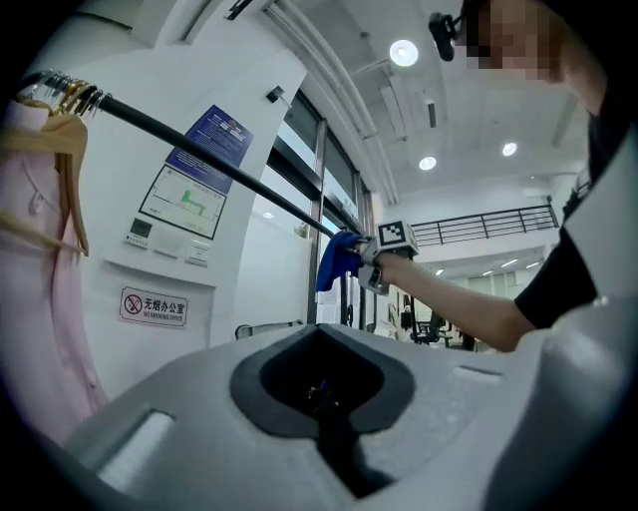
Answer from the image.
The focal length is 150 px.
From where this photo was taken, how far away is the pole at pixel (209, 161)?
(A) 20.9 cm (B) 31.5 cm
(A) 20.9 cm

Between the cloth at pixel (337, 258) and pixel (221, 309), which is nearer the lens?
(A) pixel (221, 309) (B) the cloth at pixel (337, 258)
(B) the cloth at pixel (337, 258)

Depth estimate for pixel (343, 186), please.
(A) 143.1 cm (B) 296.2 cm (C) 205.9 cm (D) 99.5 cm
(B) 296.2 cm

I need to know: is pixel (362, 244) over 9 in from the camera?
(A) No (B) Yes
(B) Yes

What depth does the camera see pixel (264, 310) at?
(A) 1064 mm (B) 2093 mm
(A) 1064 mm

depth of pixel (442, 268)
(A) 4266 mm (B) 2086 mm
(A) 4266 mm

